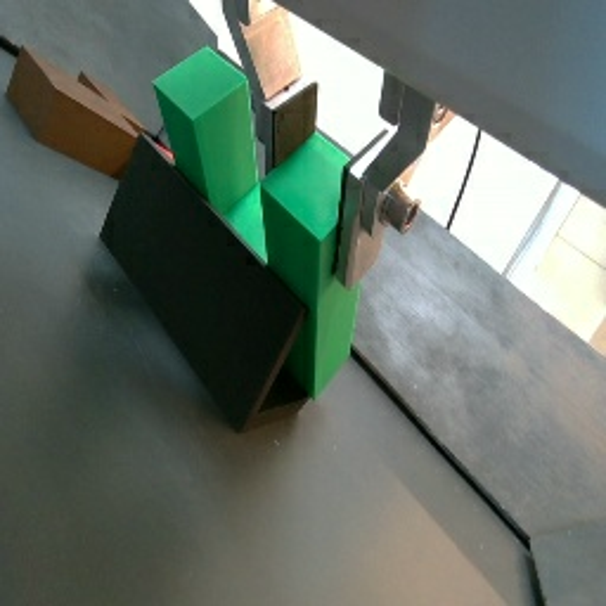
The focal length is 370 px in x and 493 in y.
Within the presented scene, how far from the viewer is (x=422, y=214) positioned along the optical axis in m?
0.476

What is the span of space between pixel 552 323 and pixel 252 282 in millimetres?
394

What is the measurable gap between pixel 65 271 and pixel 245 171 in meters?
0.088

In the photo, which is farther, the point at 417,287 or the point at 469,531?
the point at 417,287

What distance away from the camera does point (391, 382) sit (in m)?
0.357

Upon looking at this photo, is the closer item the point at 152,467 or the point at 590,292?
the point at 152,467

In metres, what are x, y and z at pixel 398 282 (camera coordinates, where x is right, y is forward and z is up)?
(0.116, 0.417, 0.019)

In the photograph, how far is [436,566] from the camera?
180mm

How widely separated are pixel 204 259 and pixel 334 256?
6.4 cm

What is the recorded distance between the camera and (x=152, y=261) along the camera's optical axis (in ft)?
0.596

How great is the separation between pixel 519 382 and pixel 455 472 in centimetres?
10.9

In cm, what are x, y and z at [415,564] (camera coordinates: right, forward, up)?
(5.5, 16.9, -9.0)

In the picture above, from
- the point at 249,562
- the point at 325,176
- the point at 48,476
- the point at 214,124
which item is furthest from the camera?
the point at 214,124

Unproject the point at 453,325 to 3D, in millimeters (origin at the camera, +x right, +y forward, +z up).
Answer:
(168, 394, -16)

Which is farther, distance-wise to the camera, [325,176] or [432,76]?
[325,176]

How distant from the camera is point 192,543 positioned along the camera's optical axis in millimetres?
102

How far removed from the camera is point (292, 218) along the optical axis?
12.8cm

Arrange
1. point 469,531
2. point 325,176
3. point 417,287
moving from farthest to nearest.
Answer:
point 417,287
point 469,531
point 325,176

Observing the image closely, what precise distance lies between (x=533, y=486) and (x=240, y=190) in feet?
1.022

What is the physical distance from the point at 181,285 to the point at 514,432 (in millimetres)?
321

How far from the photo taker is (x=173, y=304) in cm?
17.4

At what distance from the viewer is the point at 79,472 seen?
0.095m

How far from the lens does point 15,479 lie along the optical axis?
84 mm
